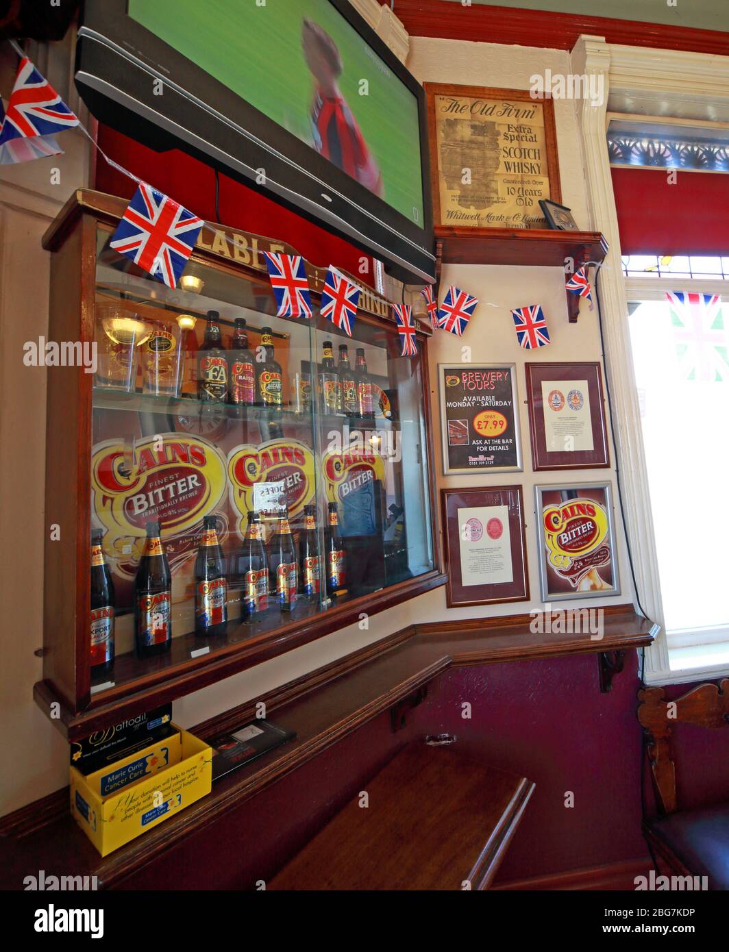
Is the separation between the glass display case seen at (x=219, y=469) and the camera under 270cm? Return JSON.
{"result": true}

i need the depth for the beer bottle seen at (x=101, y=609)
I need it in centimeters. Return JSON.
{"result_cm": 85.6}

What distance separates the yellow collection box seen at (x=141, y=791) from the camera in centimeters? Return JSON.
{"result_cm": 78.1}

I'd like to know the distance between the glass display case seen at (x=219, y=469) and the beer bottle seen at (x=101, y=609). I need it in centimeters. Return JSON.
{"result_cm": 37.4}

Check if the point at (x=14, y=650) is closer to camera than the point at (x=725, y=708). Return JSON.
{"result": true}

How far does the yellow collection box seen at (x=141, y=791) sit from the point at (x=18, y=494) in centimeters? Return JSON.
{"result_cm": 51.3}

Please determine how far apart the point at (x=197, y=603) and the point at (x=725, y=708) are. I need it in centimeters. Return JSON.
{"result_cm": 167.4}

